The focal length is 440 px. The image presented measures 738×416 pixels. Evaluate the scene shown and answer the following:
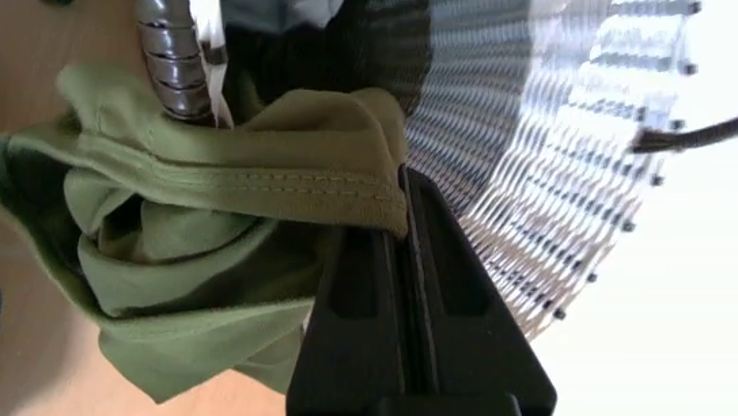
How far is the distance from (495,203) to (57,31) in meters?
0.508

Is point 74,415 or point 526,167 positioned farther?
point 74,415

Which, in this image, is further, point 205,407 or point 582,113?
point 205,407

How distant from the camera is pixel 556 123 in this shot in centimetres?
39.4

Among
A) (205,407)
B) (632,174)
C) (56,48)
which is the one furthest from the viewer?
(205,407)

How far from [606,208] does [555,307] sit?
89 mm

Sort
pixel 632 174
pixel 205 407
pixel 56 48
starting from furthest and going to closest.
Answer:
pixel 205 407 → pixel 56 48 → pixel 632 174

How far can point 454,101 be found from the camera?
495 mm

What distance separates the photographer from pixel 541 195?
0.401 metres

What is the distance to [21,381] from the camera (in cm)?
55.7

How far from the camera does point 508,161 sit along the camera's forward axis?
0.432m

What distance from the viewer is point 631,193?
345 mm

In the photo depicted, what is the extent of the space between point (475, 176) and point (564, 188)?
0.096m

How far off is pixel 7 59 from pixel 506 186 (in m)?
0.545

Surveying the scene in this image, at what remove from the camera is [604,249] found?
1.158 feet

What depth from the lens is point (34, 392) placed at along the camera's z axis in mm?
570

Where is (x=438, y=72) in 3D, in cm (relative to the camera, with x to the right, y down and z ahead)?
(7.9, -15.6, 51.2)

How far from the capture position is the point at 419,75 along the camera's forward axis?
53.4 centimetres

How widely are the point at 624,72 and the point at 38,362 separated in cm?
72.6

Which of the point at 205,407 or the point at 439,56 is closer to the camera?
the point at 439,56

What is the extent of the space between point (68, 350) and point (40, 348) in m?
0.032

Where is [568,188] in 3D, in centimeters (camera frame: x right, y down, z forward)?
(17.1, -1.7, 38.4)

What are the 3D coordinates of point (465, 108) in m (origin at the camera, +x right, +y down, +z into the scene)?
(0.104, -0.108, 0.481)
